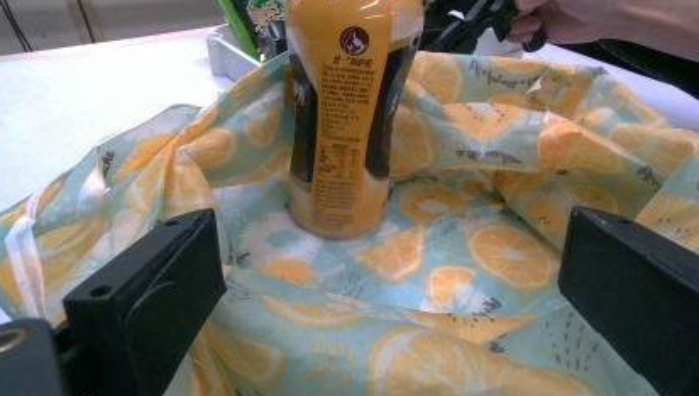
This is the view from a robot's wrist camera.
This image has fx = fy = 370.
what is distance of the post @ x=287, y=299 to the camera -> I can't see the post here.
The spot at x=454, y=75 to the cloth @ x=467, y=275, how far? -> 11.7cm
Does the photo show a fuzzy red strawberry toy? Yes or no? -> no
